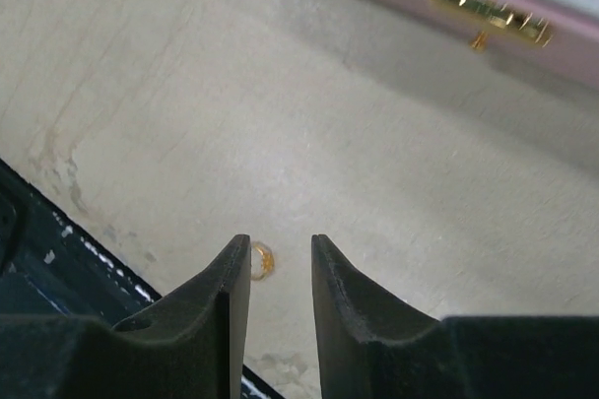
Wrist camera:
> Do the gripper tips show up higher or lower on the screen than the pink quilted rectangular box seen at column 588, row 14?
The gripper tips are lower in the photo.
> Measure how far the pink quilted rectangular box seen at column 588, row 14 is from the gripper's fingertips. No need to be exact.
109 mm, roughly.
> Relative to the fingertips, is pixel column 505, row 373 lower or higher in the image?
Pixel column 505, row 373 is lower in the image.
